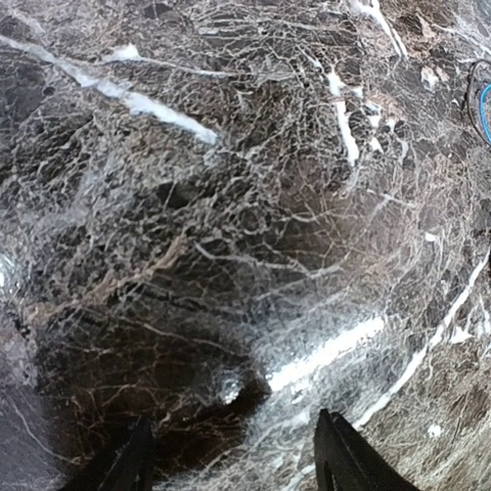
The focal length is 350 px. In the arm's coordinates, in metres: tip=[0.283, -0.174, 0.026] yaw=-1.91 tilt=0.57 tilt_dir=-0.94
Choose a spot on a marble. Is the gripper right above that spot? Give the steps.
Marble: at (209, 217)
Going straight down, the gripper lands at: (219, 414)
Gap right in the image ≈ -0.002 m
Gap up in the image ≈ 0.064 m
Image right, in the arm's axes = (cos(yaw), sin(yaw)) = (cos(-1.91), sin(-1.91)) = (-0.333, -0.943)
Image up, in the arm's axes = (-sin(yaw), cos(yaw)) = (0.943, -0.333)
Move = gap right * image right + gap up * image up = -0.002 * (-0.333, -0.943) + 0.064 * (0.943, -0.333) = (0.061, -0.019) m
Target = tip + move = (0.283, -0.174) + (0.061, -0.019) = (0.344, -0.193) m
Distance to move = sqrt(0.061^2 + (-0.019)^2) = 0.064 m
Lined up (within 0.02 m)? 0.064 >= 0.02, so no
